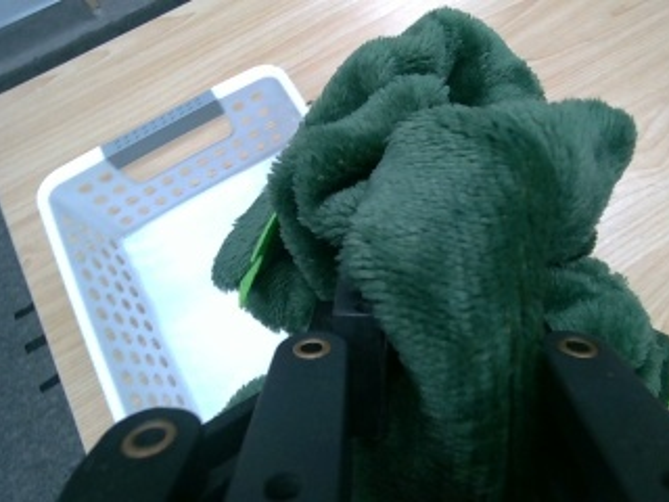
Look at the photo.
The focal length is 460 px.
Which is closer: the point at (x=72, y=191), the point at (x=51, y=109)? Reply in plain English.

Looking at the point at (x=72, y=191) and the point at (x=51, y=109), the camera sits closer to the point at (x=72, y=191).

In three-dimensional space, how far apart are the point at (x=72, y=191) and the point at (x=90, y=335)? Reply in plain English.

Straight-line distance, the point at (x=72, y=191) to the point at (x=90, y=335): 102 millimetres.

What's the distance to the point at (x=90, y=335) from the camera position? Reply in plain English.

The camera sees the point at (x=90, y=335) at a depth of 255 millimetres.

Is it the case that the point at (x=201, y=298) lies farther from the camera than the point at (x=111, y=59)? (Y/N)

N.

